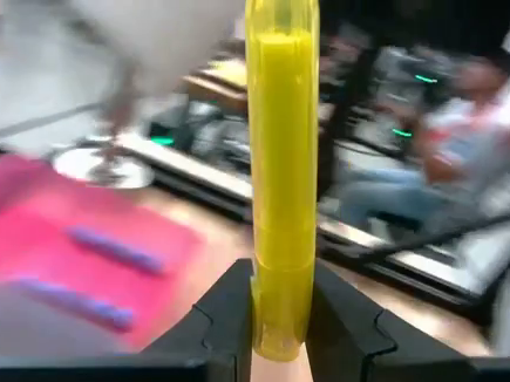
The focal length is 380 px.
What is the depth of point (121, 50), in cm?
35.9
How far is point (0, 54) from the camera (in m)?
3.543
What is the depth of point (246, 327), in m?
0.072
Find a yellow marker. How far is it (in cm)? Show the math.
Location: (280, 176)
Edge pixels: (252, 181), (317, 181)
Size in the image = 317 - 252 = 65 px
Real size: about 1.2 cm
Distance = focal length * real size / size in the image = 380 * 1.2 / 65 = 7.0 cm
